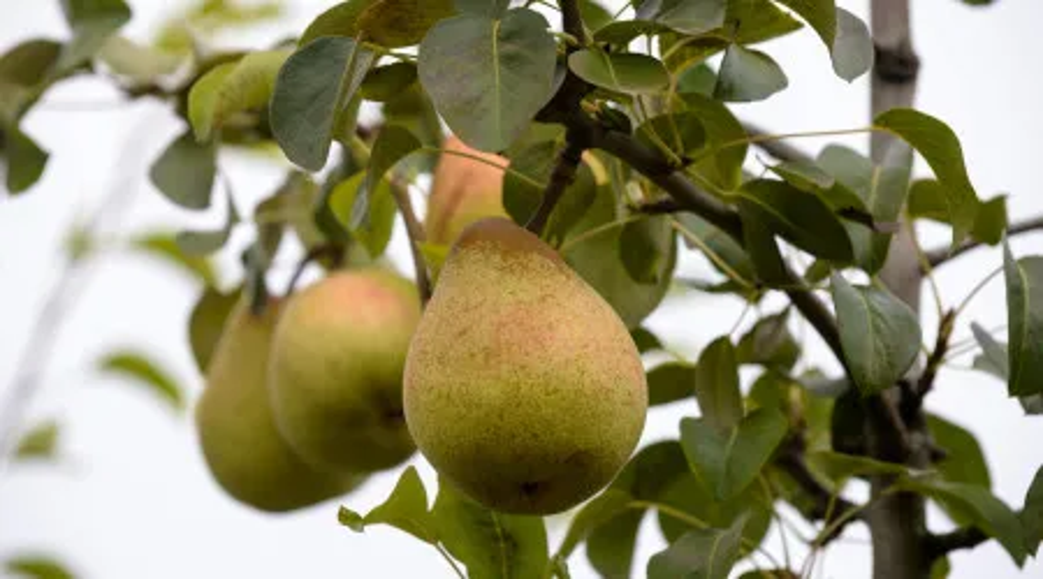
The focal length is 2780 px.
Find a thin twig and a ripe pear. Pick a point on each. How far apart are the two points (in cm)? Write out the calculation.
Thin twig: pixel (413, 239), depth ≈ 107.3 cm
Ripe pear: pixel (522, 376), depth ≈ 83.2 cm
Difference in the image plane ≈ 6.2 cm
Depth difference = 107.3 - 83.2 = 24.1 cm
Distance = √(difference in the image plane² + depth difference²) = √(6.2² + 24.1²) = 24.9 cm
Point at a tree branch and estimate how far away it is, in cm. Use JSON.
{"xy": [701, 209], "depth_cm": 96.4}
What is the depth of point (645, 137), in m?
0.94
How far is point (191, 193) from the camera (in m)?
1.18
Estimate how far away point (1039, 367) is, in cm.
93.2
